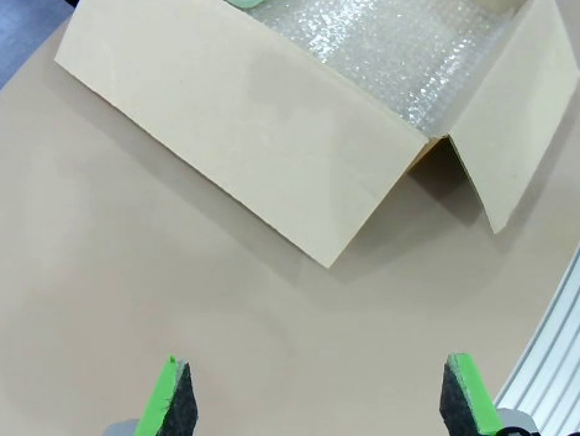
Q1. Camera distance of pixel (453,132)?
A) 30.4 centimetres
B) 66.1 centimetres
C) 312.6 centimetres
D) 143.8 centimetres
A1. A

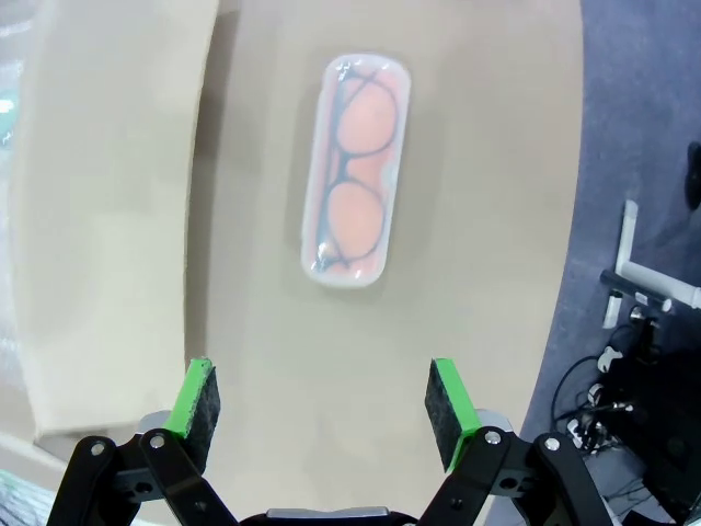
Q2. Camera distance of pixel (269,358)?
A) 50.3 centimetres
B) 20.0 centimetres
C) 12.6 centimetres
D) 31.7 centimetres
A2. D

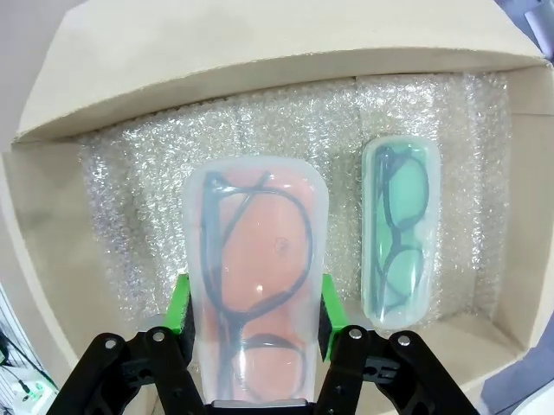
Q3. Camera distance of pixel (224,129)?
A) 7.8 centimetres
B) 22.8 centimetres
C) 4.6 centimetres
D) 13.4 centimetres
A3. B

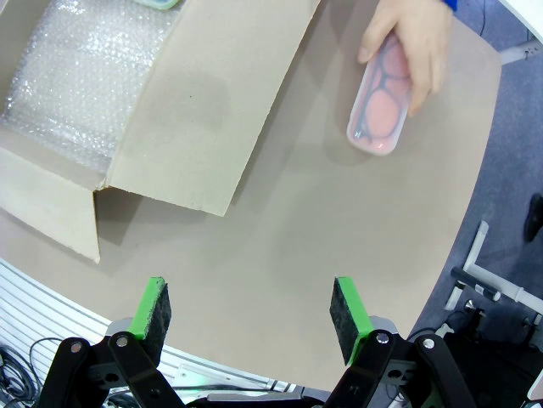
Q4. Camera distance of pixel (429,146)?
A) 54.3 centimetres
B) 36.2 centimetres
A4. B

